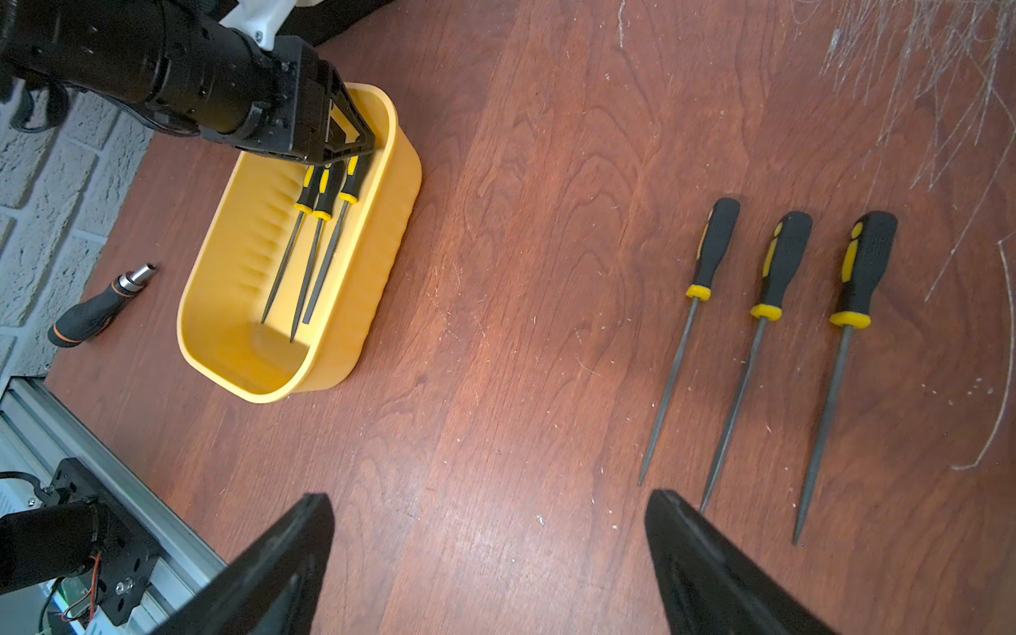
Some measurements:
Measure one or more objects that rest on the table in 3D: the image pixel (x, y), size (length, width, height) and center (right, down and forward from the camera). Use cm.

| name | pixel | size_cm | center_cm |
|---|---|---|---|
| black screwdriver handle | [866, 259] | [6.0, 1.7, 1.8] | [19.5, -2.4, 20.7] |

